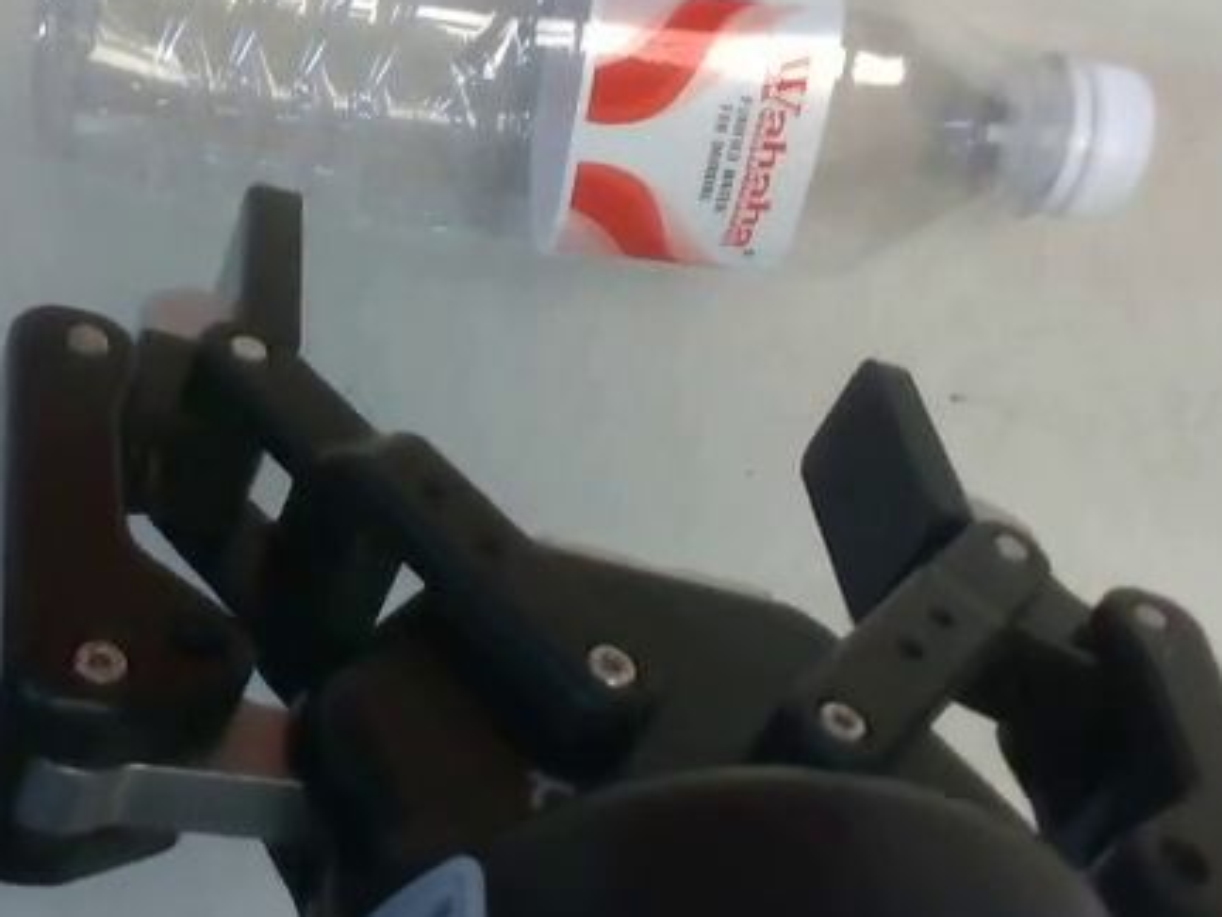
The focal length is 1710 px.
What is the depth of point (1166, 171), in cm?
40.1
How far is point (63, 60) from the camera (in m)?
0.33
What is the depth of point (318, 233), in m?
0.42
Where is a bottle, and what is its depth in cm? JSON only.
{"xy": [547, 75], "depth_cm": 33.7}
